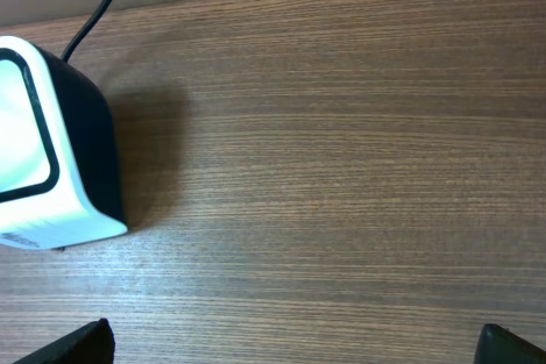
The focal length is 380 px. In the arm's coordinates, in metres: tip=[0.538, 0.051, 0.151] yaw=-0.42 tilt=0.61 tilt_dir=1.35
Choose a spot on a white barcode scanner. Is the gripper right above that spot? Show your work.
White barcode scanner: at (20, 118)
Going straight down, the gripper lands at: (327, 297)
Gap right in the picture ≈ -0.175 m
Gap up in the picture ≈ 0.103 m
Picture right, in the arm's axes = (cos(yaw), sin(yaw)) = (cos(-0.42), sin(-0.42)) = (0.913, -0.408)
Picture up, in the arm's axes = (-sin(yaw), cos(yaw)) = (0.408, 0.913)
Move = gap right × picture right + gap up × picture up = -0.175 × (0.913, -0.408) + 0.103 × (0.408, 0.913) = (-0.118, 0.165) m
Goal = tip + move = (0.538, 0.051) + (-0.118, 0.165) = (0.420, 0.216) m
Length of the move = √((-0.118)² + 0.165²) = 0.203 m
Lined up (within 0.02 m)? 0.203 ≥ 0.02, so no
